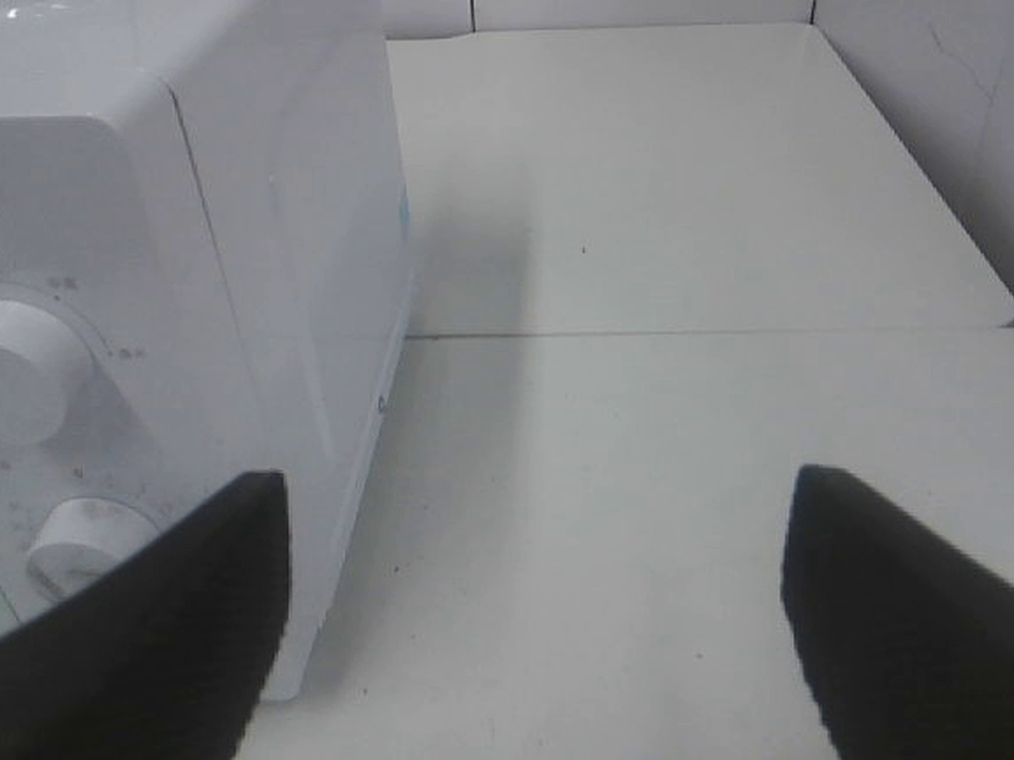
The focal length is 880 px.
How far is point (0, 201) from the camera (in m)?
0.222
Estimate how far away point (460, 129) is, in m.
0.831
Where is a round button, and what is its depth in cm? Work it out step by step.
Pixel: (34, 363)
Endpoints: (33, 306), (33, 444)
Size in the image = 444 − 306 = 138 px
Physical size ≈ 3.8 cm
Distance from the camera = focal length × physical size / size in the image = 880 × 3.8 / 138 = 24.2 cm
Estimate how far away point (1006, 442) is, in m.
0.467
